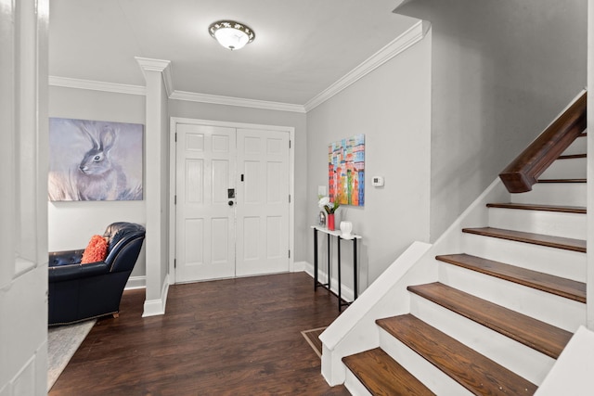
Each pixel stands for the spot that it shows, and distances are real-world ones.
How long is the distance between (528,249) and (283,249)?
3.00m

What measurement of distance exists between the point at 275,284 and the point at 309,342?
1447mm

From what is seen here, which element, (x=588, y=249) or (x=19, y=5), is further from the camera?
(x=588, y=249)

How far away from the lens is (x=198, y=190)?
3.85 meters

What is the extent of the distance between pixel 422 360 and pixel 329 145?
2.59 metres

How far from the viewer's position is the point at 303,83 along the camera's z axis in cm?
343

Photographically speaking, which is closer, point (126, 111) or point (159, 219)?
point (159, 219)

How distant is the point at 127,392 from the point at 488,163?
2.92 m

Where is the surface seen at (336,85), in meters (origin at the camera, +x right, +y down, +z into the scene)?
(0.45, -1.29, 3.39)

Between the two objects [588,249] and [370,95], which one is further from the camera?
[370,95]

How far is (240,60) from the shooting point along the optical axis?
2842 mm

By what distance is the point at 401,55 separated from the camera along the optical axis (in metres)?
2.45

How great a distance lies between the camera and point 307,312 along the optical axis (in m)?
2.93

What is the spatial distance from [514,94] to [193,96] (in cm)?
339

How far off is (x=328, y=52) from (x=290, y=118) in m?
1.66

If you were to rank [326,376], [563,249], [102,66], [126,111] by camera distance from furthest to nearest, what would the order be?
[126,111] → [102,66] → [326,376] → [563,249]

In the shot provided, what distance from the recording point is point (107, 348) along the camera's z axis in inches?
89.4

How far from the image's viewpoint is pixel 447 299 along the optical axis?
1766mm

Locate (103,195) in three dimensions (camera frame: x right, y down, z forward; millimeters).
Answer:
(-2242, -32, 3436)

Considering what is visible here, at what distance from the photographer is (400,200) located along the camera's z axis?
2475 millimetres

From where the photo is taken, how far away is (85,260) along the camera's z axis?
2773mm

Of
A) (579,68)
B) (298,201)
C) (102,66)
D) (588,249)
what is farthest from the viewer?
(298,201)

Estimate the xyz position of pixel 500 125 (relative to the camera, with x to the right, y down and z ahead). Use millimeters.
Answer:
(1579, -561, 2299)
